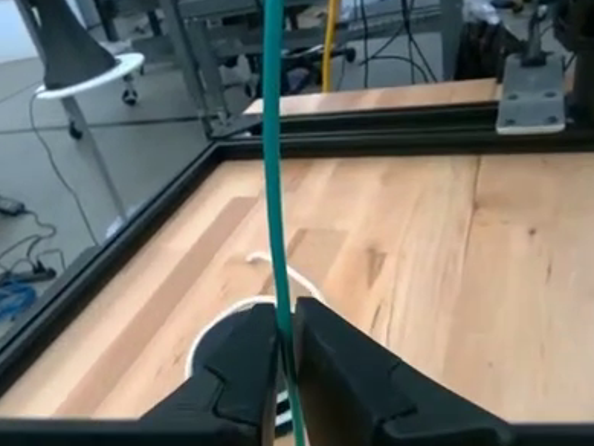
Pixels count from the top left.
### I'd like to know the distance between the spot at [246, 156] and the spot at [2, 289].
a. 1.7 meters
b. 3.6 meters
a

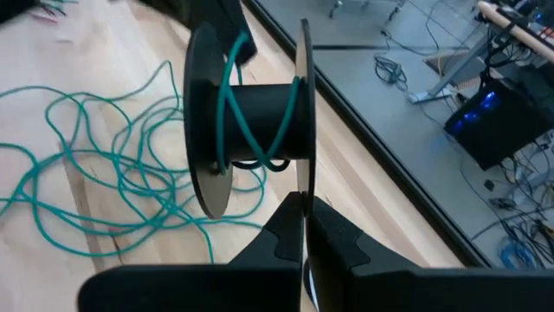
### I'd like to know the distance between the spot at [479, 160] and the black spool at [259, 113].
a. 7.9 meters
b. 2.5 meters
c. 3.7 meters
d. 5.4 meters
b

